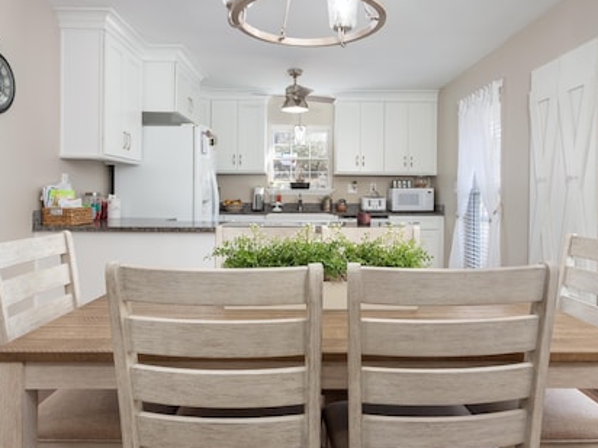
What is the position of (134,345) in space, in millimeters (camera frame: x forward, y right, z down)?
(1034, -319, 238)

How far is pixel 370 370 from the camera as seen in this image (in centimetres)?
102

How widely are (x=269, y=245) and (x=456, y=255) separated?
153 inches

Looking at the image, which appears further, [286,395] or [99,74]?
[99,74]

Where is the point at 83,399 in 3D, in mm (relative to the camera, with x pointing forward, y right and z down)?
(1547, -619, 508)

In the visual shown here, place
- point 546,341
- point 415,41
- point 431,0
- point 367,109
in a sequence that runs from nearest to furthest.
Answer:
point 546,341, point 431,0, point 415,41, point 367,109

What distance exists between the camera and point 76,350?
3.94 feet

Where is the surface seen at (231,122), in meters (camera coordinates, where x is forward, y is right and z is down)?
(5.92, -0.76, -1.16)

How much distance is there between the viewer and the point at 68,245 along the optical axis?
190 centimetres

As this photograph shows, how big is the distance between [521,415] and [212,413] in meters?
0.86

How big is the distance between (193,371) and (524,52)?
11.7 ft

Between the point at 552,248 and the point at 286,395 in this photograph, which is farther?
the point at 552,248

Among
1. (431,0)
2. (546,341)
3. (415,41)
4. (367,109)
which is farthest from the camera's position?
(367,109)

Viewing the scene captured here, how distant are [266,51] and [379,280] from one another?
377 centimetres

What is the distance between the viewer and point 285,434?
1052 millimetres

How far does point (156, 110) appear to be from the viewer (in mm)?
4454

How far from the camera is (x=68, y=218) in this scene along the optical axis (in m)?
3.41

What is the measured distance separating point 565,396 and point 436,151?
458 cm

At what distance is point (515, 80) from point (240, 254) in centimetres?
315

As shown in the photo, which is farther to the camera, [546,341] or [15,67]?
[15,67]

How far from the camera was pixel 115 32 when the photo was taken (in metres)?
3.77

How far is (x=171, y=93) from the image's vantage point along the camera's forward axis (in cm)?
444

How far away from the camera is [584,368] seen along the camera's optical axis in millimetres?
1158
